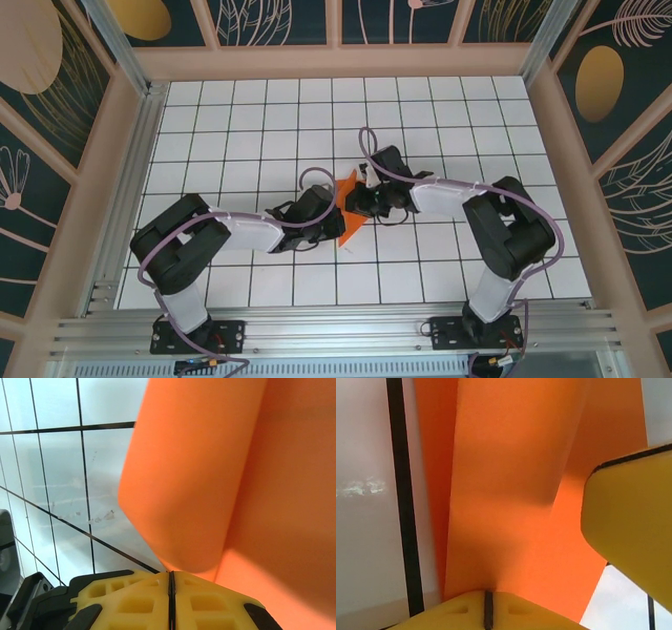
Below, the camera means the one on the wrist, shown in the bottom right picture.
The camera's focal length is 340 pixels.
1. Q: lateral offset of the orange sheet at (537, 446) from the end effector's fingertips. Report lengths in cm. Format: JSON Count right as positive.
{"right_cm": 1.3}
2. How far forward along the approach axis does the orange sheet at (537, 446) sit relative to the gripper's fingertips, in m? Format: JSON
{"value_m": 0.018}
